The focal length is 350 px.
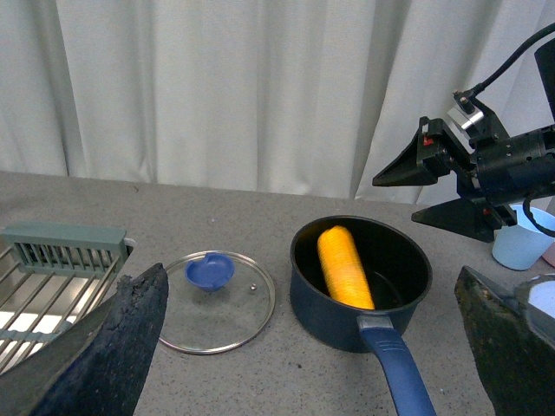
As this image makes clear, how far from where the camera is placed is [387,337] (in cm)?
32.3

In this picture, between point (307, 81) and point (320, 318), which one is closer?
point (320, 318)

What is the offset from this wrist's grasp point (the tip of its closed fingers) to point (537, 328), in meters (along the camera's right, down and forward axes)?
(0.044, 0.005, -0.030)

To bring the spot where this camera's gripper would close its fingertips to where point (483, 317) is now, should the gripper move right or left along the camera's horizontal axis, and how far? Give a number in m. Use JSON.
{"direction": "right", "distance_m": 0.041}

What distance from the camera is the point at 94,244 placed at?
1.827ft

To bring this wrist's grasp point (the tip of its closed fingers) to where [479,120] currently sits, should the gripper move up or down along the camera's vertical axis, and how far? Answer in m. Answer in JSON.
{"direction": "up", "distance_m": 0.100}

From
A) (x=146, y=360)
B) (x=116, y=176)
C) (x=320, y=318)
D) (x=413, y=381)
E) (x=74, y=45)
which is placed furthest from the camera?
(x=116, y=176)

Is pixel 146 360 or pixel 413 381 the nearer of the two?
pixel 146 360

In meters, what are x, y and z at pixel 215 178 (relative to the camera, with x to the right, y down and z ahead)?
(-0.124, -0.071, 0.696)

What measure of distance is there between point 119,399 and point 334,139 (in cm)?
59.7

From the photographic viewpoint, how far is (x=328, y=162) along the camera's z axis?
2.164 ft

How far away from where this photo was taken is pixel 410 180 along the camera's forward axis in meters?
0.353

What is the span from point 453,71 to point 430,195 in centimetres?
23.5

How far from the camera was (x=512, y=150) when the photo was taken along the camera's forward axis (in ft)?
0.953

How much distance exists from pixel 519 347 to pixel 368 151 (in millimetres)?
603

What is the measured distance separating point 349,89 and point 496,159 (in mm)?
328

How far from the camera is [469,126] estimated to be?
0.307m

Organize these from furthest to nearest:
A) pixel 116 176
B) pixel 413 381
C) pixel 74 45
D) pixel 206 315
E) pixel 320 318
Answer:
pixel 116 176 > pixel 74 45 > pixel 206 315 > pixel 320 318 > pixel 413 381

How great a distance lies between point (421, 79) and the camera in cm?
56.2

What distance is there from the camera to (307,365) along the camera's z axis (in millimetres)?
390

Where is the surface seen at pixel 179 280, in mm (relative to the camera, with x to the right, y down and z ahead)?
(-138, 95, 489)

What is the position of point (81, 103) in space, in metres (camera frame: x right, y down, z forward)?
(-0.350, -0.198, 0.616)

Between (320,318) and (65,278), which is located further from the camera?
(65,278)

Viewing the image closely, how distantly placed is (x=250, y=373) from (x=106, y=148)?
0.521 m

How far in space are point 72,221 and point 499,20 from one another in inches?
29.69

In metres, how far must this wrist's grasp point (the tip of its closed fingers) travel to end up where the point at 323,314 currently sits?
0.297

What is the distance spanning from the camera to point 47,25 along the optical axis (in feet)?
1.904
